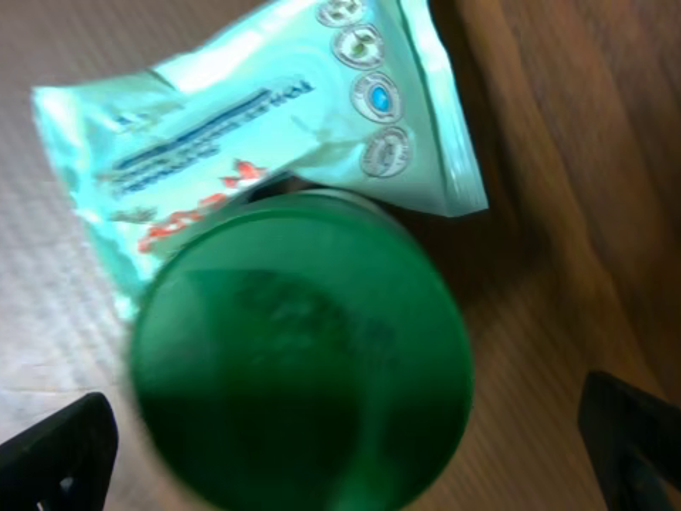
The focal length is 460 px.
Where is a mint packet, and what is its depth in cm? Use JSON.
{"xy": [315, 97], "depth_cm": 12.6}
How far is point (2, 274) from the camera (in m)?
0.178
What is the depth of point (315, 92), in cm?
12.6
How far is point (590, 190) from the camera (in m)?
0.158
